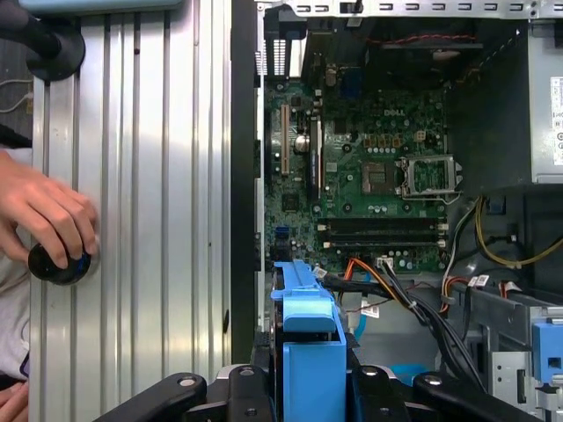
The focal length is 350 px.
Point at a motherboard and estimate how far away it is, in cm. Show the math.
Position in the image: (343, 154)
Edges: (355, 255), (359, 97)
Apparent size = √((359 − 355)² + (255 − 97)²) = 158 px
True size ≈ 20.0 cm
Distance from the camera = focal length × true size ÷ apparent size = 350 × 20.0 ÷ 158 = 44.3 cm
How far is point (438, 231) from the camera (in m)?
0.429
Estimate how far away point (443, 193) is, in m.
0.429
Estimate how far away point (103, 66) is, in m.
0.464
